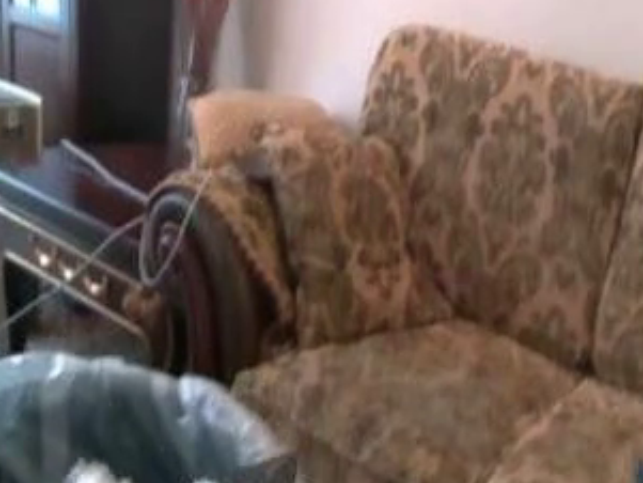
Input: Say the depth of point x=204, y=159.
A: 1.98 m
B: 4.23 m
Output: A
Input: Which one is farther, camera-wise: point x=637, y=99 or point x=169, y=120?
A: point x=637, y=99
B: point x=169, y=120
Output: B
Input: farther from camera: point x=105, y=148 than point x=214, y=172?
A: No
B: Yes
Output: B
Input: Need the closer of point x=238, y=172 and point x=97, y=281 to the camera.
A: point x=238, y=172
B: point x=97, y=281
Output: A
Input: Tell me how far it is between point x=105, y=148 and point x=214, y=172.
A: 0.33 m
B: 0.61 m
C: 0.18 m
D: 1.14 m
Output: D
Input: Estimate, in the real 3D scene, the distance from point x=169, y=120 to point x=637, y=99.
A: 1.10 m
B: 1.95 m
Output: B
Input: How far would I have to move to get from point x=204, y=159 to point x=97, y=281 in a straight line?
A: 0.08 m
B: 0.37 m
C: 0.79 m
D: 0.17 m
Output: B
